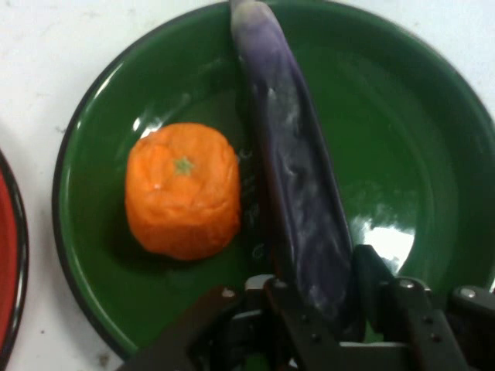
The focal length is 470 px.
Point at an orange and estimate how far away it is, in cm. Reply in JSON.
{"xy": [183, 191], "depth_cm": 19.8}
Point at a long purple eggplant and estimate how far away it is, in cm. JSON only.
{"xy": [298, 186], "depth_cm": 18.1}
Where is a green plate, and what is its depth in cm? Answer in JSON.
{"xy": [418, 139], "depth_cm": 25.9}
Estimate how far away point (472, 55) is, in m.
0.29
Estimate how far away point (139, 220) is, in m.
0.20
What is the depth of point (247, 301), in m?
0.14
